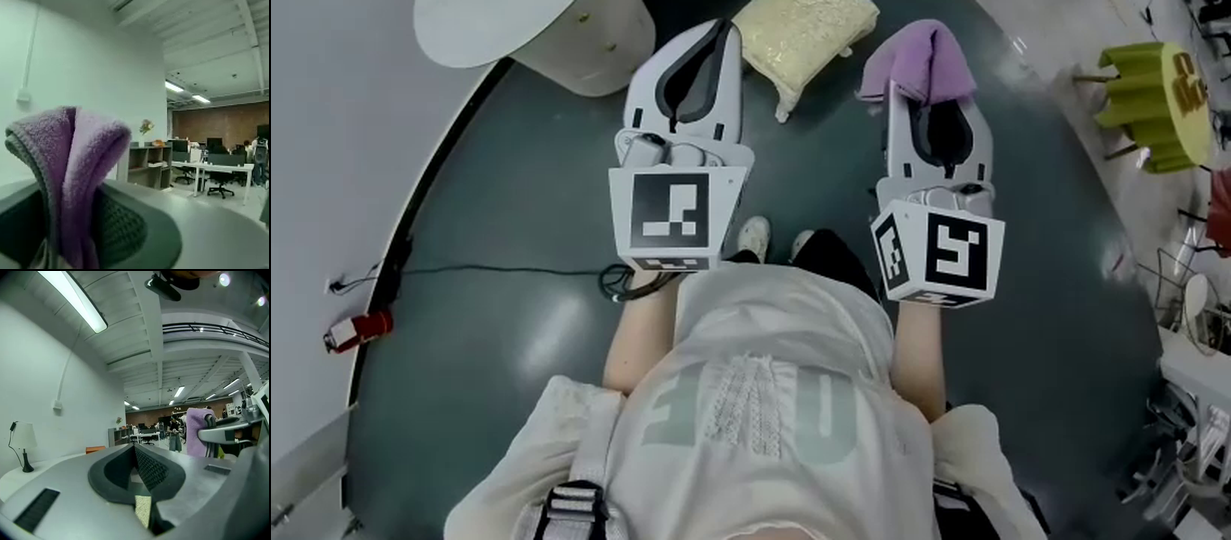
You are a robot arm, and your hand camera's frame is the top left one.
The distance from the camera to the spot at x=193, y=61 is 312 cm.
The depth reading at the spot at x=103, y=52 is 147 cm.
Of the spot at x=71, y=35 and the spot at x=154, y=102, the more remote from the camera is the spot at x=154, y=102.
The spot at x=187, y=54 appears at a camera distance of 287 cm.
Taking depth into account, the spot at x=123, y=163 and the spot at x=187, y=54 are 231 cm apart.
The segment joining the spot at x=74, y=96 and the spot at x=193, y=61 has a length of 272 cm.
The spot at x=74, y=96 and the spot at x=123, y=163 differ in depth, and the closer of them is the spot at x=74, y=96.
